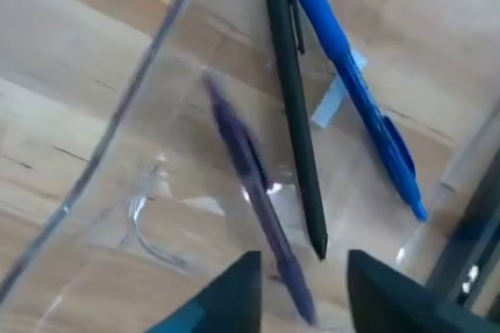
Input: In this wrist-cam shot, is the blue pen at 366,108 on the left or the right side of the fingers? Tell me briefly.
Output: Looks like right.
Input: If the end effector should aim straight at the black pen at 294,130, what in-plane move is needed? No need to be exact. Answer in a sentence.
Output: You'd go 0 mm left and 23 mm up.
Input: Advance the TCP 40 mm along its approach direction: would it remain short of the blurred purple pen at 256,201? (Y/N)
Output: Y.
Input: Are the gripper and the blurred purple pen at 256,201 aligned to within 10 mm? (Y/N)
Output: N.
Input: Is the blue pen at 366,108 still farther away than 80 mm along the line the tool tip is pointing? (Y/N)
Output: Y.
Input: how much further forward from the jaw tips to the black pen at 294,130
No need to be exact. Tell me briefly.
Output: 93 mm from the fingertips.
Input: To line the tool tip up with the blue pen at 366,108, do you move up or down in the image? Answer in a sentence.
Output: The answer is up.
